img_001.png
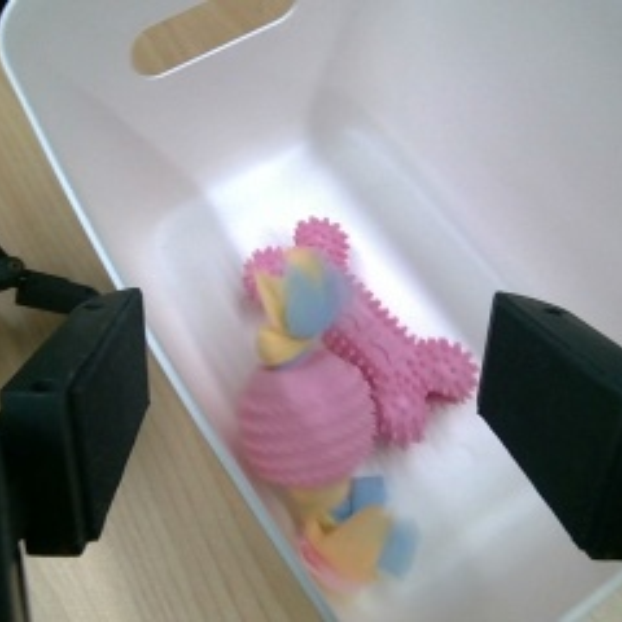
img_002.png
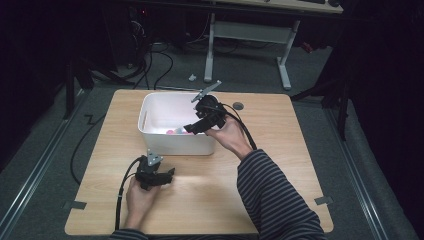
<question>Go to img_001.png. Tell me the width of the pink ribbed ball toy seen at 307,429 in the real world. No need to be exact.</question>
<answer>Around 6cm.</answer>
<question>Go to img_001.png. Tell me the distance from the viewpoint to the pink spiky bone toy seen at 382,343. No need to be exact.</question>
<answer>Around 25cm.</answer>
